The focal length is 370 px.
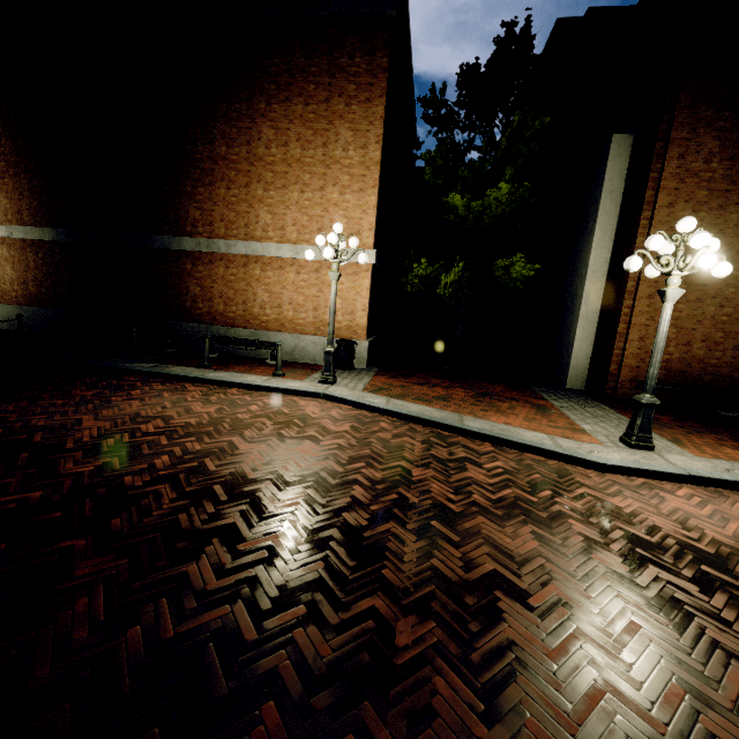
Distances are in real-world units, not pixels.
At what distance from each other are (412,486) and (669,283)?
203 inches

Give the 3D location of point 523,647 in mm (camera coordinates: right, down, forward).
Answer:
(1026, 1848, 2459)

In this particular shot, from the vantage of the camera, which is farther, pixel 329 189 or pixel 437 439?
pixel 329 189

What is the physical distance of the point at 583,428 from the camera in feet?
23.4

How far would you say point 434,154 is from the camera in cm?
1132

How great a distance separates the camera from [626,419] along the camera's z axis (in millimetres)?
7969

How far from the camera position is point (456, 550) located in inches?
133

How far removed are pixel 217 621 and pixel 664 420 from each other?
956 cm

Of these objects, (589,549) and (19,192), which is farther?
(19,192)

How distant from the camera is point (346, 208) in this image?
10.7 m

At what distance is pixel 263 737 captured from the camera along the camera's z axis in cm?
184

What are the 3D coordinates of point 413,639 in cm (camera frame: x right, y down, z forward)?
(29, 179, 245)

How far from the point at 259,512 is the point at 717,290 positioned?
12.3m

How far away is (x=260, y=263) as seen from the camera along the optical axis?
11.4m

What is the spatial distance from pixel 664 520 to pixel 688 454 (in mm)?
2683

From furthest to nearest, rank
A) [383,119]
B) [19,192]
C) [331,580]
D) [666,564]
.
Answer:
[19,192], [383,119], [666,564], [331,580]

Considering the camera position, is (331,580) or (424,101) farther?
(424,101)

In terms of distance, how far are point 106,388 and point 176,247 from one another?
5.94m

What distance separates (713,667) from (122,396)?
844 cm

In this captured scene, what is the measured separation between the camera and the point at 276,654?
7.43 feet

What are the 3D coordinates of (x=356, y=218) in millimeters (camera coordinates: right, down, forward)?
(-384, -4358, 10688)

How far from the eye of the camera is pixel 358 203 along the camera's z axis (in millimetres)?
10609

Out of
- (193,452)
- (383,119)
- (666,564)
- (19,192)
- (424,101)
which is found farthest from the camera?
(19,192)
